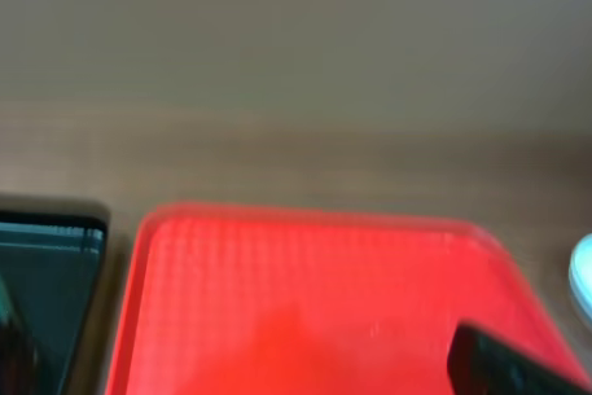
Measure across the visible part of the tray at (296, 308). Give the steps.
Physical size ~ 40.5 cm
Edges: (122, 317), (547, 317)
Size in pixels = 547 - 122 = 425 px
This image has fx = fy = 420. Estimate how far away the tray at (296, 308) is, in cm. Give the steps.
Distance = focal length * physical size / size in pixels = 420 * 40.5 / 425 = 40.0 cm
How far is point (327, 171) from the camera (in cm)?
56.4
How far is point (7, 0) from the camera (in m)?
0.50
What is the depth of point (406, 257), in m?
0.46
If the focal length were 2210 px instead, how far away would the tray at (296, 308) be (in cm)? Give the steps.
Distance = focal length * physical size / size in pixels = 2210 * 40.5 / 425 = 210.6 cm
